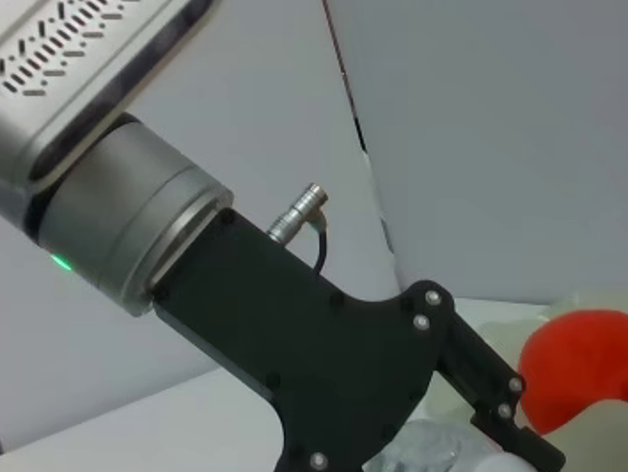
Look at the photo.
(1) From the camera's point of view, is pixel (47,70) more than 20 cm away? Reply YES or NO.
Solution: YES.
(2) From the camera's point of view, is pixel (249,417) more than 110 cm away? Reply YES or NO.
Solution: NO.
(3) From the camera's point of view, is pixel (68,47) more than 50 cm away? Reply YES or NO.
Solution: NO.
(4) From the camera's point of view, is pixel (132,330) more than 200 cm away? Reply YES or NO.
Solution: NO.
